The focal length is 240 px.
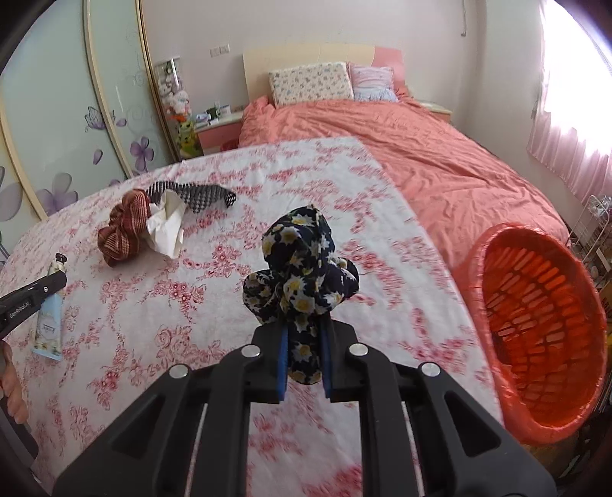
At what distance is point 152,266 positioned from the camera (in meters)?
0.203

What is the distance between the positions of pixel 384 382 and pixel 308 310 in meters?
0.044

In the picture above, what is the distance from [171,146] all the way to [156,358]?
2.425 meters

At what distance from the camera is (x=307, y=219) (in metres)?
0.103

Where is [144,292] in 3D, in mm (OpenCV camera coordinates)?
(-150, 40, 181)

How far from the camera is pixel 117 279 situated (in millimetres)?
193

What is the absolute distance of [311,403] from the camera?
4.63 inches

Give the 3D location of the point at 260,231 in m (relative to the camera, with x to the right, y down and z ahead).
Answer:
(-0.043, -0.018, 0.224)

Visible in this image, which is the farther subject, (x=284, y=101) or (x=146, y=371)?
(x=284, y=101)

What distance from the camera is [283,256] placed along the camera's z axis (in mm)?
100

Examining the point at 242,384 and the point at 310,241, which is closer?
the point at 242,384

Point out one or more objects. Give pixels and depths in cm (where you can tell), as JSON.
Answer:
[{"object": "dark daisy scrunchie", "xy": [302, 268], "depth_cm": 9.7}, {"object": "orange basket", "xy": [536, 329]}]

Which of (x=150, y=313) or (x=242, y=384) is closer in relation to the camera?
(x=242, y=384)

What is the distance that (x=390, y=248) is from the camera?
19.7 centimetres

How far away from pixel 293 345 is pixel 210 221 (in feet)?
0.628

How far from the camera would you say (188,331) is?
155 millimetres

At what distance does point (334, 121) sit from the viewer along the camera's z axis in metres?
1.232

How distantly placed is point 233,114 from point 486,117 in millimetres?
2735
